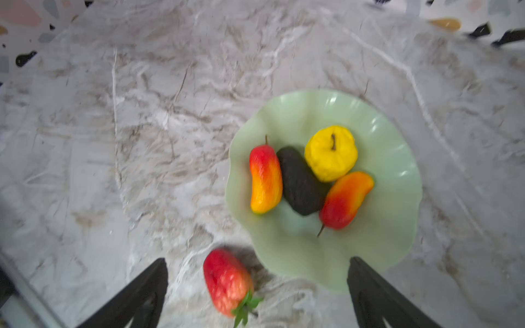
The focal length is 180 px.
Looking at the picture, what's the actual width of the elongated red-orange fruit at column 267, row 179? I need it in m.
approximately 0.037 meters

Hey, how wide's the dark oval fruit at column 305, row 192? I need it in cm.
approximately 4.8 centimeters

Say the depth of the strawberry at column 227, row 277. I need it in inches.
approximately 8.2 inches

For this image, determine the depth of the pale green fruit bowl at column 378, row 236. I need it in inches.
approximately 8.2 inches

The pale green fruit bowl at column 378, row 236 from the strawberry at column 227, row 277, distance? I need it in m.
approximately 0.176 meters

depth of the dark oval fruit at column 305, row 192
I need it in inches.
approximately 8.8 inches

